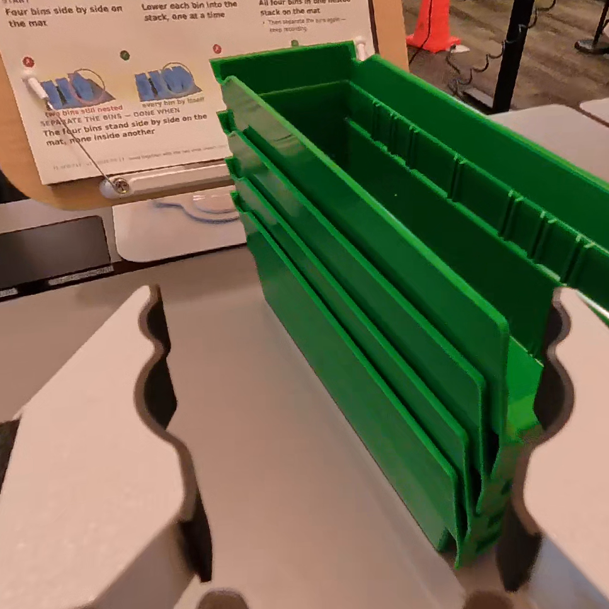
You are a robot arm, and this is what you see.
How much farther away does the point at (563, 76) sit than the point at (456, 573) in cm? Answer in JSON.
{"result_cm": 270.9}
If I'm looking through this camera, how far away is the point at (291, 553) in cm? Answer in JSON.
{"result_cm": 29.1}
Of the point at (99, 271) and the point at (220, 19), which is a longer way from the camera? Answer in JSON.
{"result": "point at (99, 271)"}
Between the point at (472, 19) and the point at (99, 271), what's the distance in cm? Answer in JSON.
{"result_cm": 430.6}
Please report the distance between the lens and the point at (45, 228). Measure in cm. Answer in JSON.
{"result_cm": 56.4}
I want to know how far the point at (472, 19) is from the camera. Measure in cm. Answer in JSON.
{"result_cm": 392.6}
